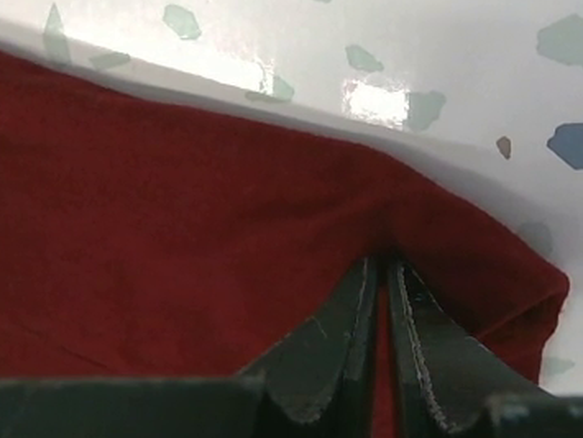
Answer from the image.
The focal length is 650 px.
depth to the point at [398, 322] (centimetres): 10.4
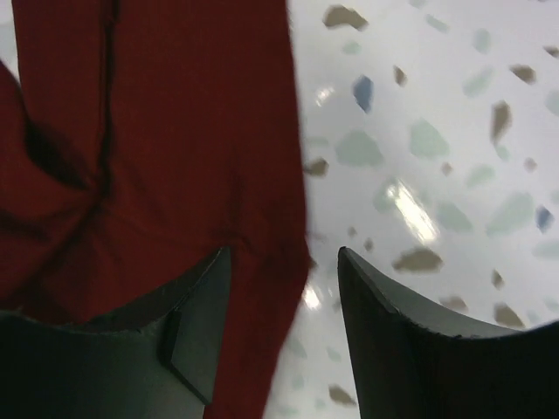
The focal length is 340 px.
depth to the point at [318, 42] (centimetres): 16.5
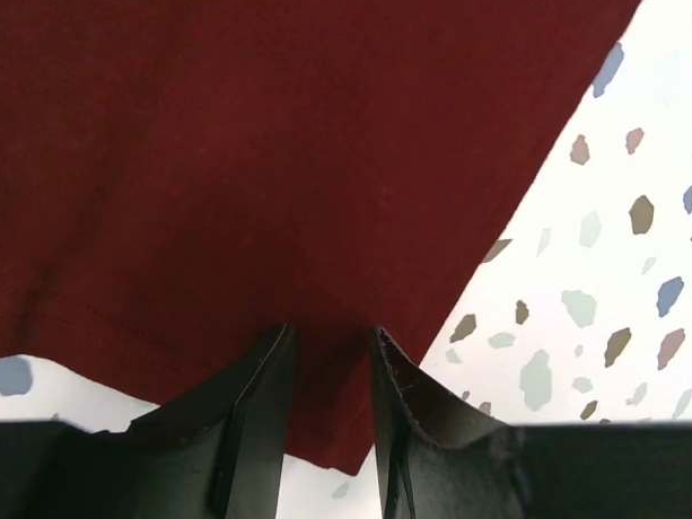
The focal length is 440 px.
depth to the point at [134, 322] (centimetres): 14.1
